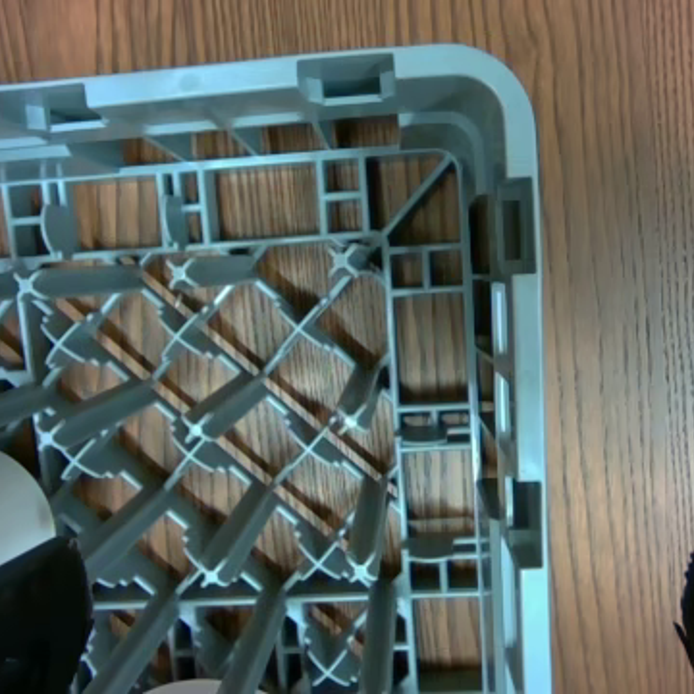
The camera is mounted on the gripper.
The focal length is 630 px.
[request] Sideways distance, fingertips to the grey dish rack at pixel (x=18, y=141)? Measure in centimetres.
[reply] 13.6 to the left
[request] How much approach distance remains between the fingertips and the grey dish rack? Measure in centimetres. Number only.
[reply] 16.6
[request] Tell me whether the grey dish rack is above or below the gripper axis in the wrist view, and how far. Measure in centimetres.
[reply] 4.4 up
